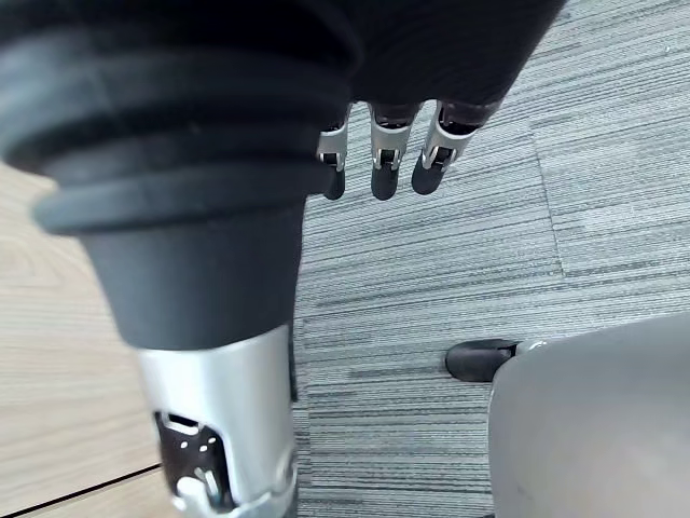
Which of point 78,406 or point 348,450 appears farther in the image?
point 348,450

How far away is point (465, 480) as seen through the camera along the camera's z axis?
52.7cm

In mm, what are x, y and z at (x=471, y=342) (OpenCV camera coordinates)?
(231, 119, 551)

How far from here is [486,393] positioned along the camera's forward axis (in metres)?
0.54

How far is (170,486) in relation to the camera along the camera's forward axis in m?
0.06

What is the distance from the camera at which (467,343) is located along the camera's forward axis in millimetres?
550

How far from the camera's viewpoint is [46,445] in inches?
12.58

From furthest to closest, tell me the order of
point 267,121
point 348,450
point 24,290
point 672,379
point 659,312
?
1. point 348,450
2. point 659,312
3. point 24,290
4. point 672,379
5. point 267,121

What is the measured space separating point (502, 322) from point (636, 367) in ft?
1.60

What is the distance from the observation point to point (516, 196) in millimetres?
585

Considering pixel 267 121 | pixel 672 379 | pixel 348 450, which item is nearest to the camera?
pixel 267 121

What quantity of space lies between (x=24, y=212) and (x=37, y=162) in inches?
15.91

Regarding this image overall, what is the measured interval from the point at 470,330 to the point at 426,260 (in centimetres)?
15.0

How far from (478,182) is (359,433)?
52.3 cm

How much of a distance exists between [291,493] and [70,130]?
80 mm

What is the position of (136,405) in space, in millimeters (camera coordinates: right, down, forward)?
(-259, 172, 421)

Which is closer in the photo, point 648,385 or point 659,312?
point 648,385

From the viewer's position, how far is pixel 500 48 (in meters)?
0.06

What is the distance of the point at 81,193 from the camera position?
1.84 inches

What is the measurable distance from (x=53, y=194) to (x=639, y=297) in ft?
2.22

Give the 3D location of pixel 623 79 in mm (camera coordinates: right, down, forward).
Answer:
(509, -342, 558)

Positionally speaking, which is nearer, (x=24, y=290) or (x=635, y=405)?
(x=635, y=405)

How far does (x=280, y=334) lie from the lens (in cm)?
6.3
